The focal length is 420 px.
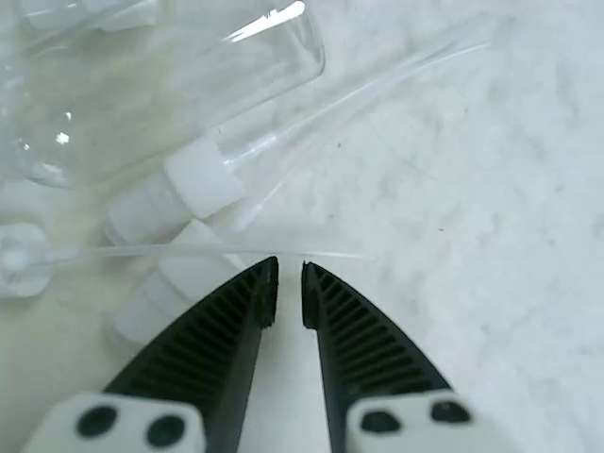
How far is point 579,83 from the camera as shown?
17.1 centimetres

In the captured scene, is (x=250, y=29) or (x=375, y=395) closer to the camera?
(x=375, y=395)

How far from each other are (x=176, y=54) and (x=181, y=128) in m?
0.028

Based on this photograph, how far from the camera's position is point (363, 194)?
0.161 m

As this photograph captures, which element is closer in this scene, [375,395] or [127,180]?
[375,395]

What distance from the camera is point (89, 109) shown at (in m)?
0.159

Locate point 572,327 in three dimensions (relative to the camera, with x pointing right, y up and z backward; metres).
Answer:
(0.097, -0.037, -0.158)

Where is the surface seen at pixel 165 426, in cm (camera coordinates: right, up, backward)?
(-2.5, -3.5, -7.5)

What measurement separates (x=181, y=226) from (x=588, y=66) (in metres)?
0.172

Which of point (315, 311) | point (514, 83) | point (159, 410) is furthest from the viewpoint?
point (514, 83)

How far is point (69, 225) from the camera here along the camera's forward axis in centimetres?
15.7

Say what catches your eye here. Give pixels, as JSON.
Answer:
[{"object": "thin clear tube", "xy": [311, 254]}]

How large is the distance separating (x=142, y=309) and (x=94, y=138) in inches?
2.64

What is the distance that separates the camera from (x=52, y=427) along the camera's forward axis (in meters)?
0.073

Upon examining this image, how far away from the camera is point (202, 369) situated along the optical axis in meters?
0.093

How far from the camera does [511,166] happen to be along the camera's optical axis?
0.163m

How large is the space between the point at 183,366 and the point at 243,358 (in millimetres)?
16

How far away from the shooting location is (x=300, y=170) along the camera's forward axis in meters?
0.161
